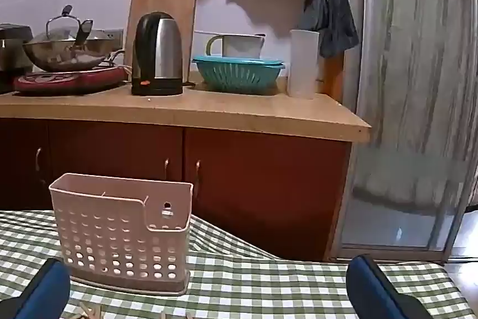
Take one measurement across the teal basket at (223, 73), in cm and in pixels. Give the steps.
True span: about 23.6 cm
Opposite edges: (200, 72), (276, 78)
Span in the image = sqrt((276 - 200)^2 + (78 - 72)^2) = 76 px
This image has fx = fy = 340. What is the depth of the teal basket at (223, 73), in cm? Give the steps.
Distance from the camera = focal length * true span / span in the image = 340 * 23.6 / 76 = 105.6 cm
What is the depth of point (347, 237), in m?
1.673
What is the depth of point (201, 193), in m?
0.809
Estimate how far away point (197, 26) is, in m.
1.222
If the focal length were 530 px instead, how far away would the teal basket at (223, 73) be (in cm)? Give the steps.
Distance from the camera = focal length * true span / span in the image = 530 * 23.6 / 76 = 164.6 cm
